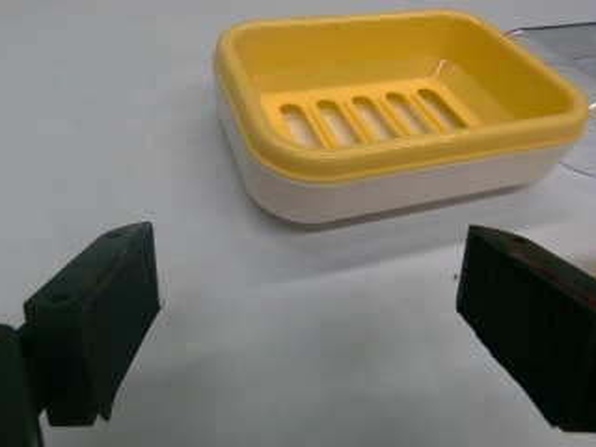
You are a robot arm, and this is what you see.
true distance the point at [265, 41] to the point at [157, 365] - 13.5 cm
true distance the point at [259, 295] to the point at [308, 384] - 3.1 cm
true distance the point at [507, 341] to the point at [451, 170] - 7.0 cm
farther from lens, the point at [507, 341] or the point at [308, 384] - the point at [308, 384]
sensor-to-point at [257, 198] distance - 13.8 cm
